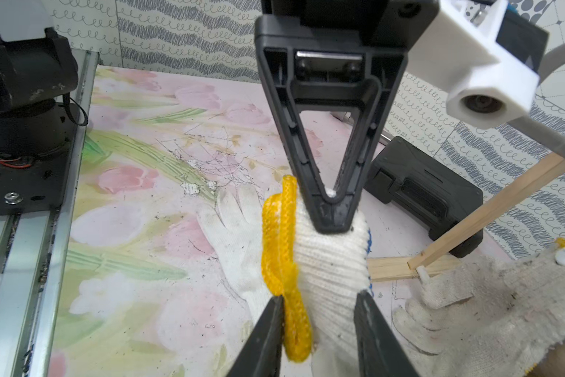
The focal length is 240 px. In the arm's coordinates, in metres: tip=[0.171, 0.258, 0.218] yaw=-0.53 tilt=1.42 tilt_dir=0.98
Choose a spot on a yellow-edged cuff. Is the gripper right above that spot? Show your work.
Yellow-edged cuff: pixel (284, 257)
Where the gripper would land: (318, 307)
Gap right in the picture ~ -0.017 m
Gap up in the picture ~ 0.011 m
Picture right, in the arm's axes = (cos(yaw), sin(yaw)) = (cos(-0.53), sin(-0.53)) = (0.863, -0.506)
Picture up, in the arm's axes = (-sin(yaw), cos(yaw)) = (0.506, 0.863)
Move = gap right * picture right + gap up * picture up = -0.017 * (0.863, -0.506) + 0.011 * (0.506, 0.863) = (-0.009, 0.018) m
New position = tip + move = (0.171, 0.258) + (-0.009, 0.018) = (0.162, 0.276) m
Length of the move = sqrt((-0.009)**2 + 0.018**2) = 0.02012 m
Lined up (within 0.02 m)? 0.02012 >= 0.02, so no
